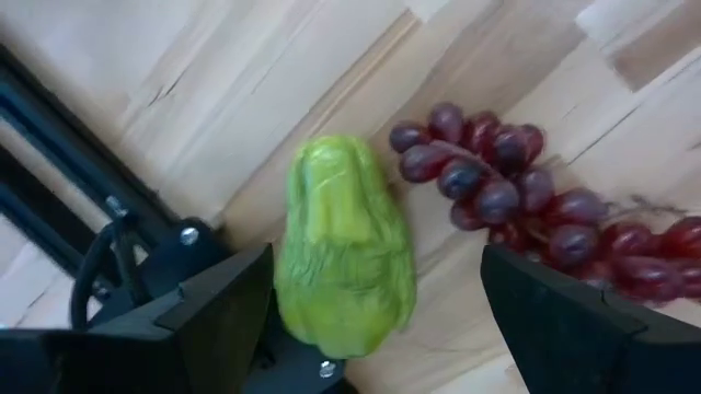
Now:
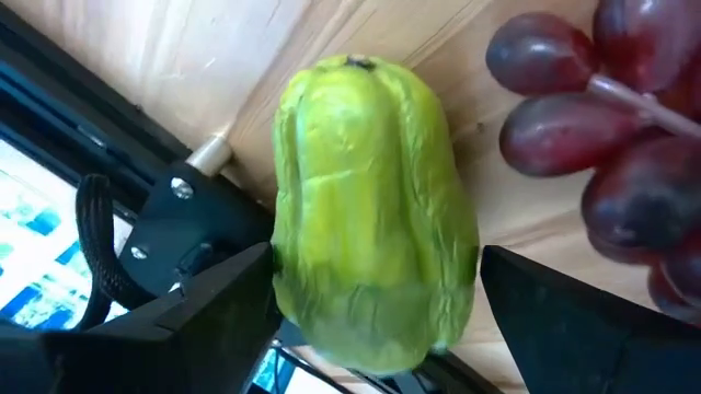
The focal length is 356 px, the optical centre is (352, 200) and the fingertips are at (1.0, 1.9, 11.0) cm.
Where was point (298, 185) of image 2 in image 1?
[305, 197]
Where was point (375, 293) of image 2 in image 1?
[356, 248]
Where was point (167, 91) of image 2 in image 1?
[187, 176]
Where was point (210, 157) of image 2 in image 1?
[212, 220]
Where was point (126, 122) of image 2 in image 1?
[147, 197]
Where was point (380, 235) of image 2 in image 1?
[355, 209]
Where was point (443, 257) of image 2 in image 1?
[391, 228]
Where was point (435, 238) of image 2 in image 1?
[384, 217]
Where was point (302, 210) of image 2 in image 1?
[309, 210]
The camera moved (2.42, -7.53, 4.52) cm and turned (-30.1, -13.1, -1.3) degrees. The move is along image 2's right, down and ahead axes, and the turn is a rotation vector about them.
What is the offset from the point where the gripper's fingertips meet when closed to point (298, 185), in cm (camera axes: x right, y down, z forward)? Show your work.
Match in image 1: (305, 197)
Lens distortion: small
With the camera's turn undone = (305, 197) rotated by (30.1, 13.1, 1.3) degrees = (390, -11)
Parallax in y = -11 − 185 = -196 px
Pixels from centre = -11 − 200 = -211 px
Depth = (focal length × move down − pixels from centre × move ahead) ÷ parallax = (356 × (-7.53) − (-211) × 4.52) ÷ (-196) = (-2680.68 − (-953.72)) ÷ (-196) = -1726.96 ÷ (-196) = 8.8 cm
Right of the camera = (x − centre x) × depth ÷ focal length = (298 − 352) × 8.8 ÷ 356 = -1.3 cm
Down from the camera = (y − centre y) × depth ÷ focal length = (185 − 200) × 8.8 ÷ 356 = -0.4 cm
Offset = (right, down, depth) − fingertips = (-1.3, -0.4, 8.8) − (1.0, 1.9, 11.0) = (-2.3, -2.3, -2.2) cm
Between the fingers? no
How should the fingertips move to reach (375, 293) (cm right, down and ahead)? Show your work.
Match in image 1: (356, 248)
Lens distortion: small
With the camera's turn undone = (356, 248) rotated by (30.1, 13.1, 1.3) degrees = (446, 52)
Parallax in y = 52 − 293 = -241 px
Pixels from centre = 52 − 200 = -148 px
Depth = (focal length × move down − pixels from centre × move ahead) ÷ parallax = (356 × (-7.53) − (-148) × 4.52) ÷ (-241) = (-2680.68 − (-668.96)) ÷ (-241) = -2011.72 ÷ (-241) = 8.3 cm
Right of the camera = (x − centre x) × depth ÷ focal length = (375 − 352) × 8.3 ÷ 356 = 0.5 cm
Down from the camera = (y − centre y) × depth ÷ focal length = (293 − 200) × 8.3 ÷ 356 = 2.2 cm
Offset = (right, down, depth) − fingertips = (0.5, 2.2, 8.3) − (1.0, 1.9, 11.0) = (-0.5, 0.3, -2.7) cm
Between the fingers? maybe
